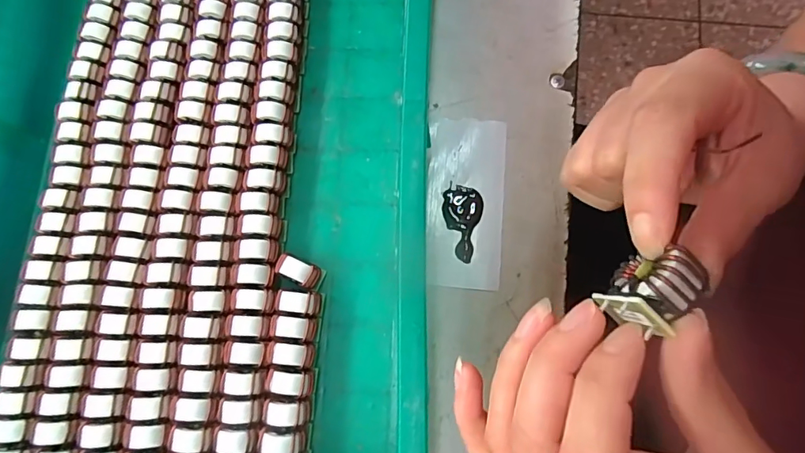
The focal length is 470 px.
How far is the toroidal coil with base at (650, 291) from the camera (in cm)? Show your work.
Edge pixels: (615, 324), (688, 251)
Physical size ≈ 3.0 cm
Size in pixels = √((688 − 615)² + (324 − 251)²) = 103 px
Depth = focal length × physical size ÷ size in pixels = 470 × 3.0 ÷ 103 = 13.7 cm
